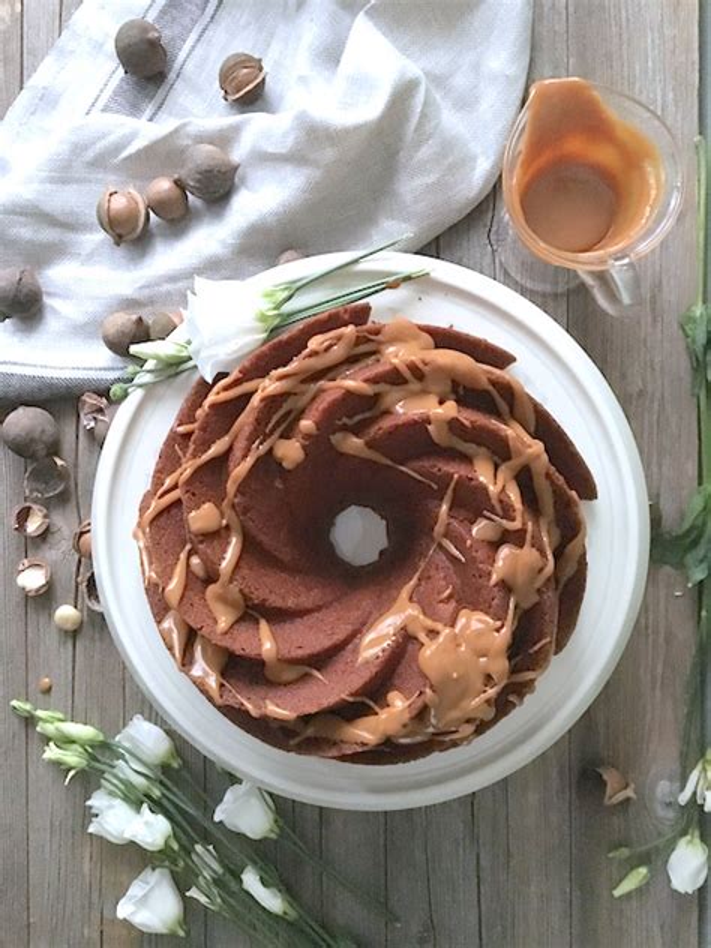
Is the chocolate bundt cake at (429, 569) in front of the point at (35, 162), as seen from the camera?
Yes.
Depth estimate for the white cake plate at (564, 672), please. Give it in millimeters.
999
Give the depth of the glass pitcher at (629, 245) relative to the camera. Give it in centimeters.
102.8
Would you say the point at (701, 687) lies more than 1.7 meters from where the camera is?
No.
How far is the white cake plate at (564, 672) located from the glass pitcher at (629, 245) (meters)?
0.238
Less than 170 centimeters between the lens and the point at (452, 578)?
Yes.
